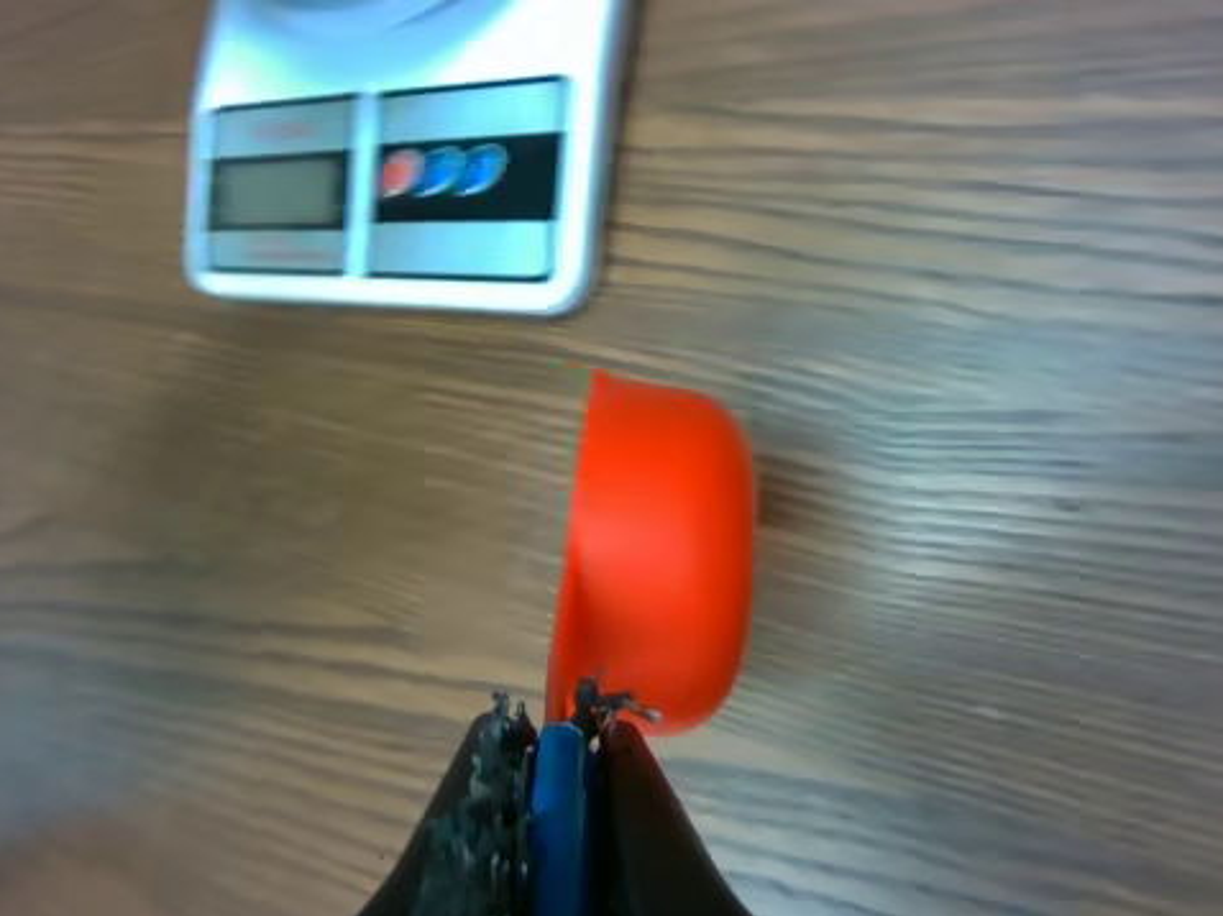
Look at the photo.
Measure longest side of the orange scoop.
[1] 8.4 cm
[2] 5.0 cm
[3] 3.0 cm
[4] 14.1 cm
2
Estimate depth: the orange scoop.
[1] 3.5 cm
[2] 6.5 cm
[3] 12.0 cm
3
